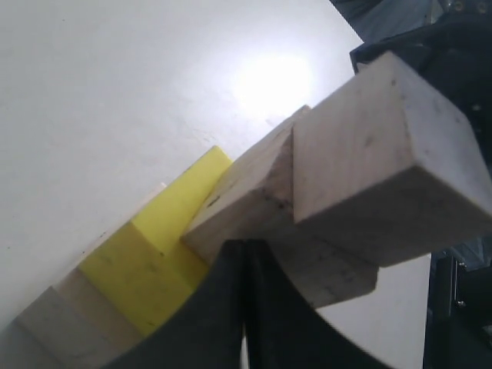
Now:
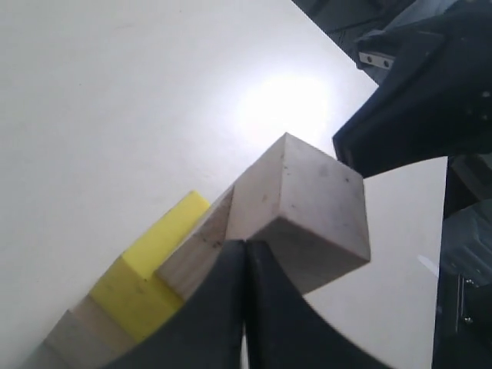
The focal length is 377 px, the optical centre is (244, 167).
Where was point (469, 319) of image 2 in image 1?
[462, 302]
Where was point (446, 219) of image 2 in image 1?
hidden
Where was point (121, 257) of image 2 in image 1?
[131, 222]
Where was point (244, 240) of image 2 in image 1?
moved
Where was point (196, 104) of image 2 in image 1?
[194, 58]
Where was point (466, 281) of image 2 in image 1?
[459, 264]
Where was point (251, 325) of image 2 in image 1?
on the gripper
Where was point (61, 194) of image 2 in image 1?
[37, 146]
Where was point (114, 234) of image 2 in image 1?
[100, 197]
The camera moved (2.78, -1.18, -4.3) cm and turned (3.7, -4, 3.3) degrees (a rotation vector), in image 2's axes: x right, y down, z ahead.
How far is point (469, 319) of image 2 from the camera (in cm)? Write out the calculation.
Match in image 1: (462, 302)
Lens distortion: small
Corrected for the turn = (462, 302) rotated by (-3.7, 4, -3.3) degrees = (514, 323)
Parallax in x = 514 - 469 = 45 px
Pixels from centre = 514 - 244 = 270 px
Depth = (focal length * move right - pixels from centre * move ahead) / parallax = (377 * 2.78 - 270 * (-4.3)) / 45 = (1048.06 - (-1161)) / 45 = 2209.06 / 45 = 49.1 cm
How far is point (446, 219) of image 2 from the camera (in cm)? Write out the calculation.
Match in image 1: hidden, so can't triangulate
Depth by eye ≈ 205.7 cm
